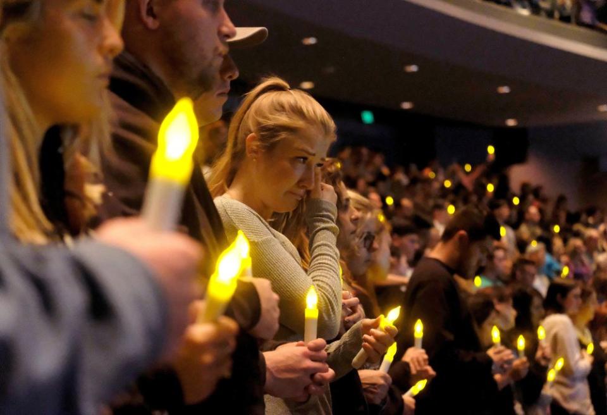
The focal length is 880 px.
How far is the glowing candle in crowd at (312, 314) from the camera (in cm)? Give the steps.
Endpoints: (312, 285), (309, 341)
True span ≈ 8.5 cm
Apparent span = √((312 - 309)² + (341 - 285)²) = 56 px
Distance = focal length × true span / apparent span = 880 × 8.5 / 56 = 133.6 cm
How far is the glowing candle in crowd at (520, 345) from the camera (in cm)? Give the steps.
Endpoints: (521, 334), (519, 357)
True span ≈ 9.5 cm
Apparent span = √((521 - 519)² + (357 - 334)²) = 23 px
Distance = focal length × true span / apparent span = 880 × 9.5 / 23 = 363.5 cm
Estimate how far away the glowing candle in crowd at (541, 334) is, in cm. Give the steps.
Endpoints: (540, 325), (542, 341)
True span ≈ 7.9 cm
Apparent span = √((542 - 540)² + (341 - 325)²) = 16 px
Distance = focal length × true span / apparent span = 880 × 7.9 / 16 = 434.5 cm
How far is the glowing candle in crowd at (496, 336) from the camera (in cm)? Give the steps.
Endpoints: (494, 325), (496, 345)
True span ≈ 8.1 cm
Apparent span = √((496 - 494)² + (345 - 325)²) = 20 px
Distance = focal length × true span / apparent span = 880 × 8.1 / 20 = 356.4 cm
